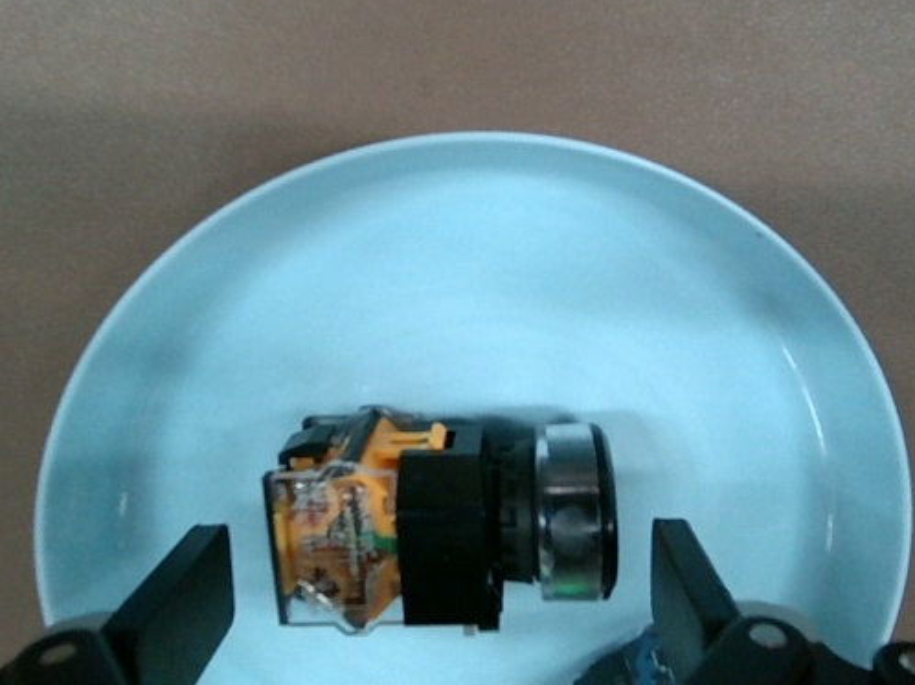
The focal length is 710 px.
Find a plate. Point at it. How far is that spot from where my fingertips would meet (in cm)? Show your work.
Where the fingertips would meet: at (446, 536), depth ≈ 16.4 cm
Plate: at (451, 272), depth ≈ 15.6 cm
Forward = object depth - fingertip depth = 15.6 - 16.4 = -0.8 cm
Right of the fingertips ≈ 0.2 cm
Down from the fingertips ≈ -6.1 cm
Total distance = √(forward² + right² + down²) = √((-0.8)² + 0.2² + (-6.1)²) = 6.2 cm
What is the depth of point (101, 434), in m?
0.150
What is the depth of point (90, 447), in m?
0.150
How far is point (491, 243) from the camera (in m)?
0.155
